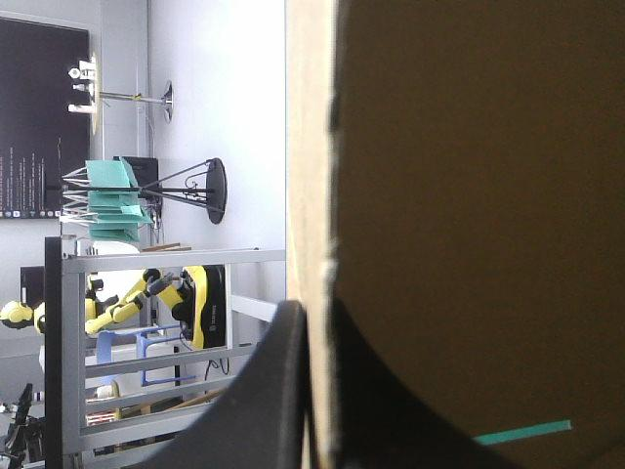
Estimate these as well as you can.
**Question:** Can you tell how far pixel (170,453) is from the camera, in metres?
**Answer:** 0.061 metres

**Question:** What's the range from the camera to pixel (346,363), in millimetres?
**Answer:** 86 millimetres

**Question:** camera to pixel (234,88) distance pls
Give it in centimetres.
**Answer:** 274.5 centimetres

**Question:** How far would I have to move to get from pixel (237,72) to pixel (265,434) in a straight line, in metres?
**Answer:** 2.789 metres

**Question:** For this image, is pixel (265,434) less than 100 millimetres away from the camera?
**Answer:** Yes

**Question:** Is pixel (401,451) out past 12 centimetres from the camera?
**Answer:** No

